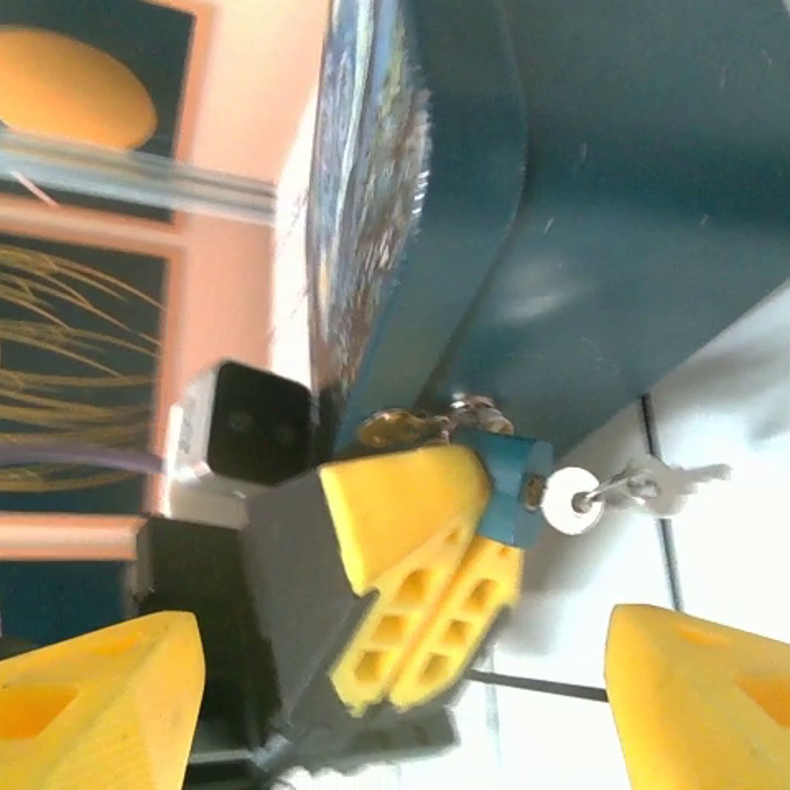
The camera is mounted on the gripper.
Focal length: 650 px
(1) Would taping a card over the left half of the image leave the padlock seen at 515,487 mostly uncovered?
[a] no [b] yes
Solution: b
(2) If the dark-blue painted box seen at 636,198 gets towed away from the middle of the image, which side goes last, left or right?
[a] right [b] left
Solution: b
